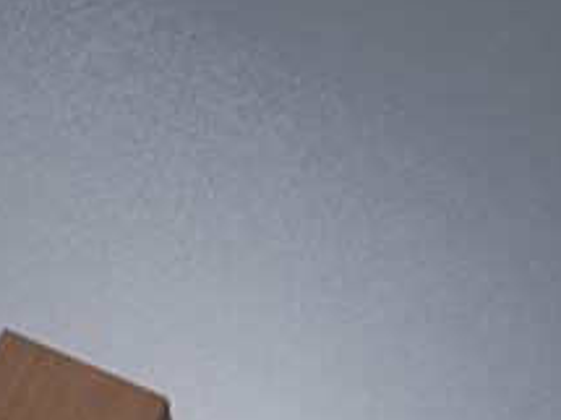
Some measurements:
The camera depth at the spot at pixel column 40, row 309 is 0.240 meters.
The spot at pixel column 87, row 223 lies at roughly 0.247 meters from the camera.
From the viewpoint of this photo, the spot at pixel column 9, row 69 is 0.259 meters away.
Relative to the camera, the spot at pixel column 416, row 43 sits at a depth of 0.268 meters.
In this image, the depth of the spot at pixel column 108, row 314 is roughly 0.240 meters.
The estimated distance from the spot at pixel column 9, row 69 to the spot at pixel column 87, row 223 is 0.041 meters.
Taking depth into account, the spot at pixel column 40, row 309 and the spot at pixel column 108, row 314 are 0.014 meters apart.
